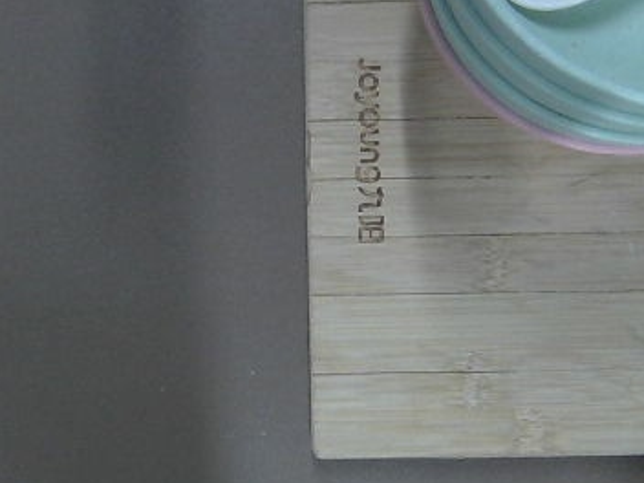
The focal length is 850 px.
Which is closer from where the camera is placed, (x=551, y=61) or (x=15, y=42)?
(x=551, y=61)

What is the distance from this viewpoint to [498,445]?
326 millimetres

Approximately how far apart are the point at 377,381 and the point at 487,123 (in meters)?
0.106

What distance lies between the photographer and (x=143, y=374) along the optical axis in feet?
1.103

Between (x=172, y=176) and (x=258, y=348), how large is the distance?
7.7cm

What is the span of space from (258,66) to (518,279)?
0.130 meters

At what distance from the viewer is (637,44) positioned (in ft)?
0.878

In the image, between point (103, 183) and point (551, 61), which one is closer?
point (551, 61)

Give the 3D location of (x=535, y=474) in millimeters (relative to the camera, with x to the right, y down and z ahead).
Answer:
(85, 93, 339)

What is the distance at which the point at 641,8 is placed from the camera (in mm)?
270

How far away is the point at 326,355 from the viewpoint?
1.068 ft

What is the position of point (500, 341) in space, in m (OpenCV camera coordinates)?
(0.068, 0.038, 0.324)

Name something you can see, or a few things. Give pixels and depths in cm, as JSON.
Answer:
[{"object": "wooden board", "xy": [516, 295], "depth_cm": 32.5}]

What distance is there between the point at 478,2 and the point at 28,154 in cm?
19.5

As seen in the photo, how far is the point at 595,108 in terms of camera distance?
226 millimetres

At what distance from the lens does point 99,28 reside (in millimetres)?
334

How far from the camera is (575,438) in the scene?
0.328 m
